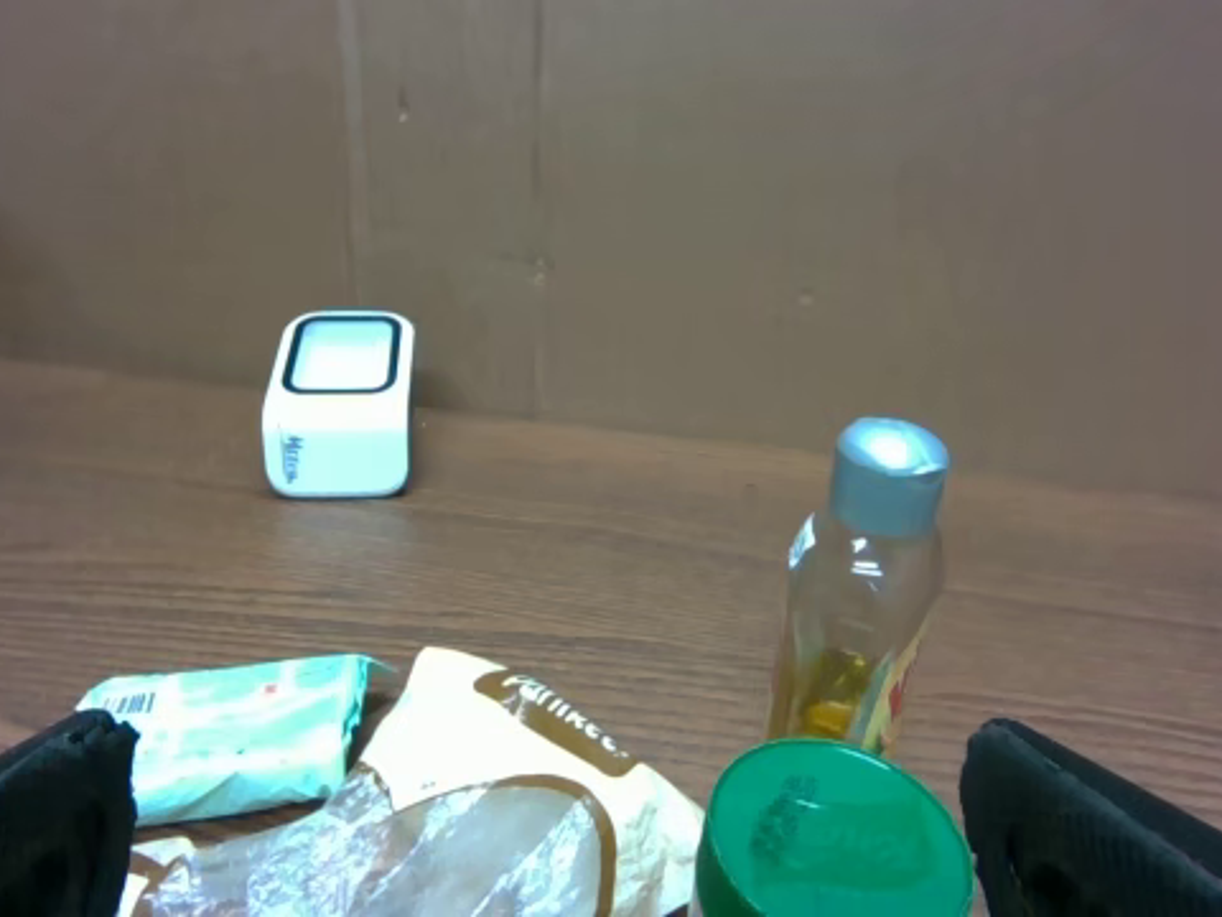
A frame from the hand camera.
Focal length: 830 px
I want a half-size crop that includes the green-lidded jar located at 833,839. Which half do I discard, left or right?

Left.

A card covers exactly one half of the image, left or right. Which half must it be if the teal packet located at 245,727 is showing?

Right.

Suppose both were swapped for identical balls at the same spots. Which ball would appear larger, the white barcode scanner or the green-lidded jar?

The green-lidded jar.

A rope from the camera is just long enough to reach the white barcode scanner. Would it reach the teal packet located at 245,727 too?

Yes.

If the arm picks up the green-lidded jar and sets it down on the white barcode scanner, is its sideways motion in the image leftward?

Yes.

